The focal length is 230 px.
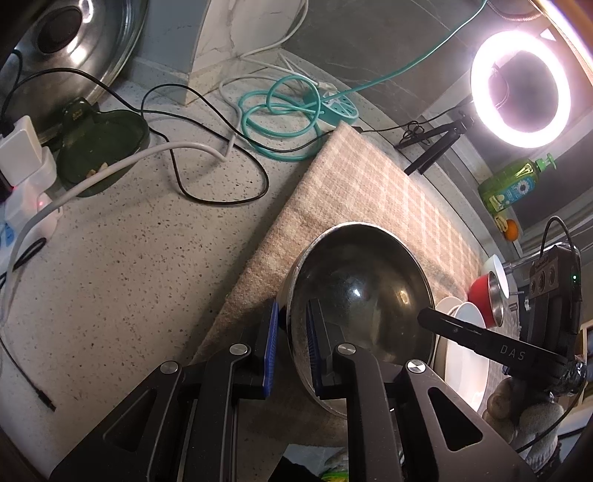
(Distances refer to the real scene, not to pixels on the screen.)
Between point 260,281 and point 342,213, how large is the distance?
129mm

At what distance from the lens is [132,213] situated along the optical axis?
18.7cm

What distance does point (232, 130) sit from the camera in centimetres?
27.6

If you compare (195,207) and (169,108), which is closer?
(195,207)

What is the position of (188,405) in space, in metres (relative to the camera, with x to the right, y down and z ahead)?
(-0.037, 0.057, 0.061)

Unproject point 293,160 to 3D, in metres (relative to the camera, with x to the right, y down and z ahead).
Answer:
(0.002, -0.119, 0.301)

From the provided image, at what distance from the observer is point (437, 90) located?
1.072 feet

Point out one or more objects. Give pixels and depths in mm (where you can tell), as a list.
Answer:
- dark green dish (104,152)
- steel bowl (361,297): 184 mm
- red bowl (480,297): 294 mm
- soap bottle (515,185)
- ring light (519,89)
- plaid cloth (371,193): 298 mm

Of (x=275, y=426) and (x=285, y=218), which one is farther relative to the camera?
(x=285, y=218)

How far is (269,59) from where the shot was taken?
374mm

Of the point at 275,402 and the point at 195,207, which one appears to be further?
the point at 195,207

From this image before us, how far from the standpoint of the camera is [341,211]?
0.258 metres

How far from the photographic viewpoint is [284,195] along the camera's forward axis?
271 millimetres

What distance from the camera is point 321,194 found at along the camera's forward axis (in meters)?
0.254

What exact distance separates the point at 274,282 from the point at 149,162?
19.6 centimetres

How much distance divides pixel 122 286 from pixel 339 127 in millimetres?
359

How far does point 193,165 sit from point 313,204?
14.5 cm

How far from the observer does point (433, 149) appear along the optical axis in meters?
0.373
